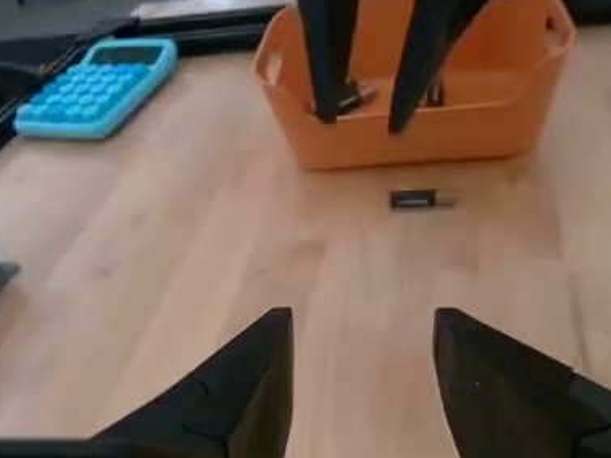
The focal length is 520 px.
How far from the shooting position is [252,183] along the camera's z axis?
402 millimetres

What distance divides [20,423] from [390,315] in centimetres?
20.9

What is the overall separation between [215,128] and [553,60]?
0.285 metres

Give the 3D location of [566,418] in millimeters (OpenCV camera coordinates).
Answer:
(31, 23, 61)

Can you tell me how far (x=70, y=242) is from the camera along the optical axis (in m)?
0.392

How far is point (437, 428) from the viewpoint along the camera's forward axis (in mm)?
236

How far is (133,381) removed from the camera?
0.949ft

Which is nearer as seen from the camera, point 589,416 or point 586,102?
point 589,416

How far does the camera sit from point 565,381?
70mm

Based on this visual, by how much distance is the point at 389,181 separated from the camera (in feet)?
1.222

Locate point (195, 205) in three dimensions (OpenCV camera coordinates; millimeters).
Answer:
(-81, -17, 395)

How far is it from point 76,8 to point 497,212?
4099mm

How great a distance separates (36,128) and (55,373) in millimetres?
290

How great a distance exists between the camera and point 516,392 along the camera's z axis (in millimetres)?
71

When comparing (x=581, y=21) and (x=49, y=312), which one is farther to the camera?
(x=581, y=21)

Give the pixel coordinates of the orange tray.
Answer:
(494, 118)

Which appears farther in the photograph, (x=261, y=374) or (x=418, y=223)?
(x=418, y=223)

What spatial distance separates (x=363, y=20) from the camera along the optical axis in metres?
0.432
